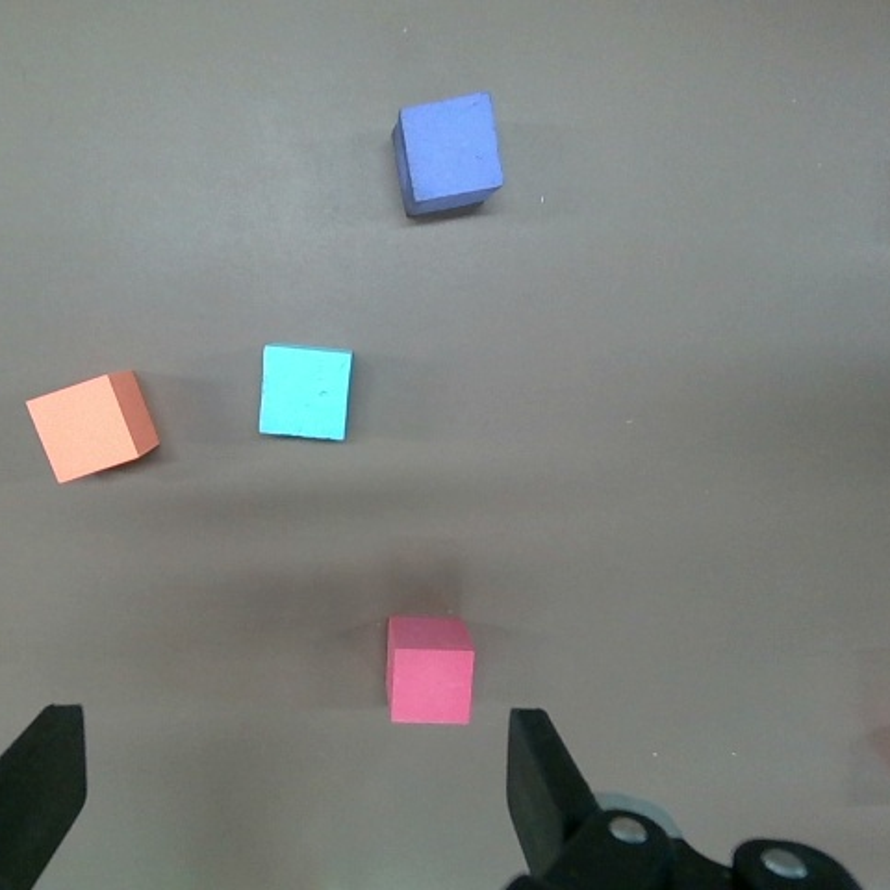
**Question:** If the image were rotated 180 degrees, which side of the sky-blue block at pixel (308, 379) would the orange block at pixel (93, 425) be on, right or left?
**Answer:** Right

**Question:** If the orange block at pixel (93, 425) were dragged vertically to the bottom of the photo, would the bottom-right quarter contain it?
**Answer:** No

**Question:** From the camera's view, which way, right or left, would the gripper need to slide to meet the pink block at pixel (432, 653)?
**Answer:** Right

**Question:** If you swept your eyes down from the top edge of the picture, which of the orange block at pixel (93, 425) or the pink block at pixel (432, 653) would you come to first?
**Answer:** The orange block

